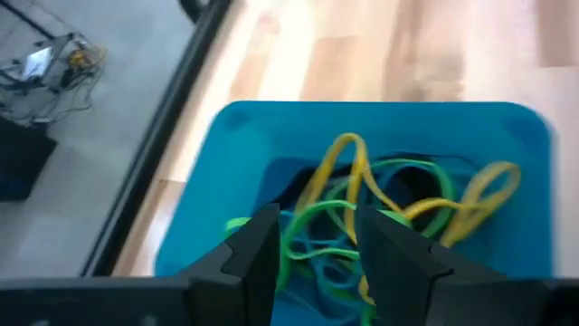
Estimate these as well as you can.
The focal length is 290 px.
sensor-to-blue bin at (266, 134) distance = 22.1 cm.
gripper lateral delta to the blue bin at (266, 134) = 3.0 cm to the left.
the blue bin at (266, 134) vertical offset from gripper line, end-effector frame = 0.2 cm up.
